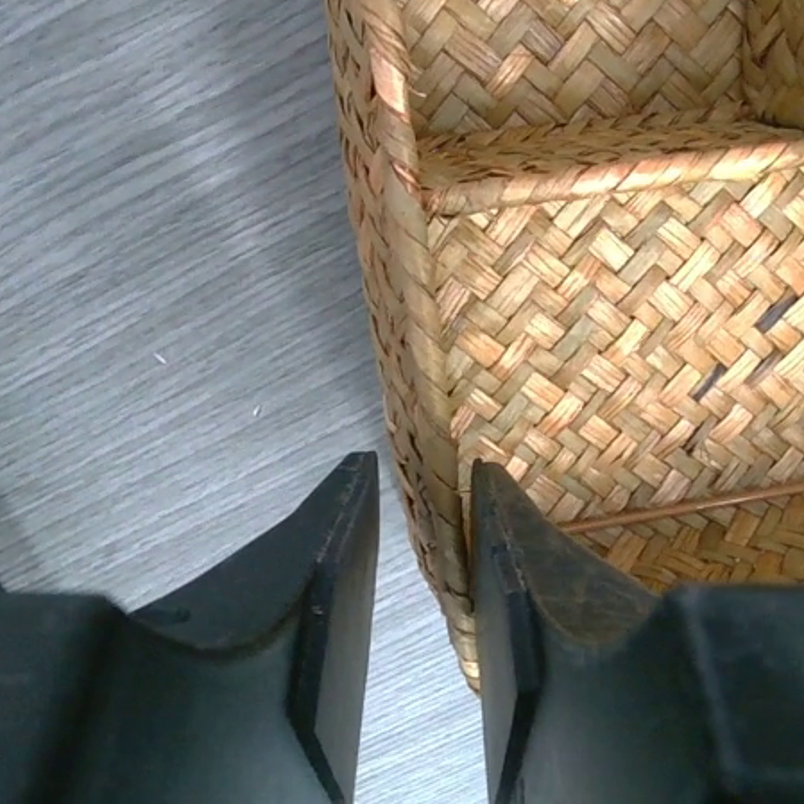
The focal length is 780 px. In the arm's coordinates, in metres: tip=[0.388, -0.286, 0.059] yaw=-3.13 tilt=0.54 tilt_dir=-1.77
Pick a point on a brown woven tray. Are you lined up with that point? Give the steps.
Brown woven tray: at (772, 196)
Where the gripper would land: (416, 471)
Offset right in the picture ≈ 0.083 m
Offset up in the picture ≈ 0.047 m
Picture right, in the arm's axes = (cos(yaw), sin(yaw)) = (cos(-3.13), sin(-3.13)) = (-1.000, -0.012)
Picture up, in the arm's axes = (-sin(yaw), cos(yaw)) = (0.012, -1.000)
Move = offset right × picture right + offset up × picture up = 0.083 × (-1.000, -0.012) + 0.047 × (0.012, -1.000) = (-0.082, -0.048) m
Target = tip + move = (0.388, -0.286) + (-0.082, -0.048) = (0.306, -0.334) m
Distance to move = √((-0.082)² + (-0.048)²) = 0.095 m
Lined up (within 0.02 m)? 0.095 ≥ 0.02, so no
